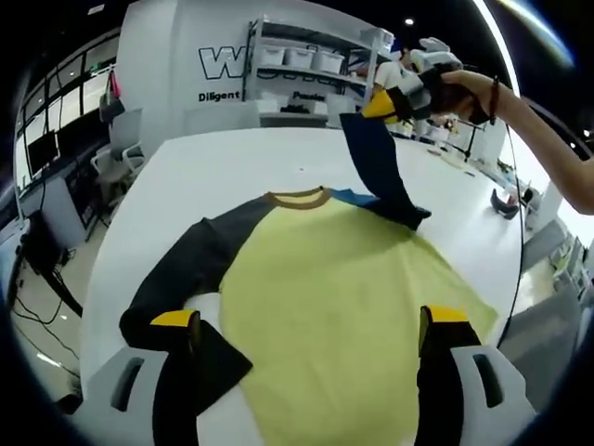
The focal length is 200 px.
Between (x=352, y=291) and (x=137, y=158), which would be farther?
(x=137, y=158)

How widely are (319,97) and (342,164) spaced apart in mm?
2554

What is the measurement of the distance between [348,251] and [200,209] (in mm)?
269

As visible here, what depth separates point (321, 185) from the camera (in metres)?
0.45

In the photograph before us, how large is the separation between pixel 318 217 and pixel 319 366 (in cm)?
24.2

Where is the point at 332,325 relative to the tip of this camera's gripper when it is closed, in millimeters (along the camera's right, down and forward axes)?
(36, 60, 67)

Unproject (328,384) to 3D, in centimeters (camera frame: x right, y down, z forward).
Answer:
(2.5, 15.1, 13.8)

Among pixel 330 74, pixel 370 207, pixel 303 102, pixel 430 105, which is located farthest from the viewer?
pixel 303 102

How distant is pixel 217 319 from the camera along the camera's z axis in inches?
7.18

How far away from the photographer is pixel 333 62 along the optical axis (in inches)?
65.17

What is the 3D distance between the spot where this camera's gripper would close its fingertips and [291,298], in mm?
97

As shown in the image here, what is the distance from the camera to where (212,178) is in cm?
43.1

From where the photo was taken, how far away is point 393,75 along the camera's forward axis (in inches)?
42.56

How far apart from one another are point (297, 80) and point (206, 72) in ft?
4.08

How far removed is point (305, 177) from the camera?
476 mm

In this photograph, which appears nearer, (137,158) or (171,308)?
(171,308)

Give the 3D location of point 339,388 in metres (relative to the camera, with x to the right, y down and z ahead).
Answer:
(0.035, 0.156, 0.134)

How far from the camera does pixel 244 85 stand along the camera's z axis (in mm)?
1980

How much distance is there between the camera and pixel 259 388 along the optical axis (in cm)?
12.8

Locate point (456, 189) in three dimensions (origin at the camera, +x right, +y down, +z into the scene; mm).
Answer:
(644, -142, 627)

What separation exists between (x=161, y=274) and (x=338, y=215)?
303mm

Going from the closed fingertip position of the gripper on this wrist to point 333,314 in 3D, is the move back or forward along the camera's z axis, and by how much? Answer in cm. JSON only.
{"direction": "forward", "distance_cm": 7.8}

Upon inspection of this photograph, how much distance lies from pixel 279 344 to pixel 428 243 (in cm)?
30.7

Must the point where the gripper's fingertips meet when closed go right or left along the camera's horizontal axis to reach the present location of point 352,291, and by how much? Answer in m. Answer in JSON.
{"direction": "right", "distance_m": 0.065}

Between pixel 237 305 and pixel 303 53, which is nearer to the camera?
pixel 237 305

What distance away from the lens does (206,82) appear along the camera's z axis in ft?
5.69

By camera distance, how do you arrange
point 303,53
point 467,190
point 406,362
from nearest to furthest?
1. point 406,362
2. point 467,190
3. point 303,53
